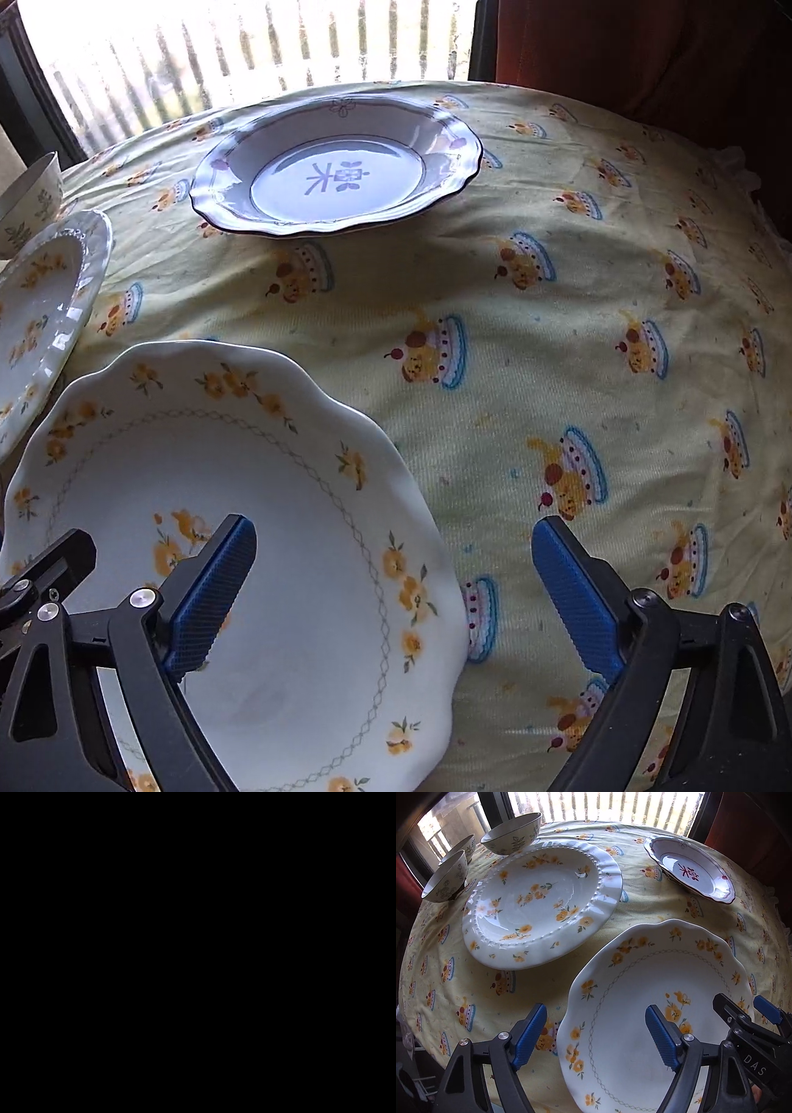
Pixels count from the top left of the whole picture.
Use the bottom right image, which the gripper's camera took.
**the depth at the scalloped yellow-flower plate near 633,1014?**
Around 13 cm.

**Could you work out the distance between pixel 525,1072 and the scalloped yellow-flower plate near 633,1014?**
Around 13 cm.

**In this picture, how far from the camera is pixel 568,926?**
Around 12 cm.

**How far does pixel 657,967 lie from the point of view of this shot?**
Around 14 cm.

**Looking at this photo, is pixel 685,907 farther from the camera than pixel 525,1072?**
Yes.

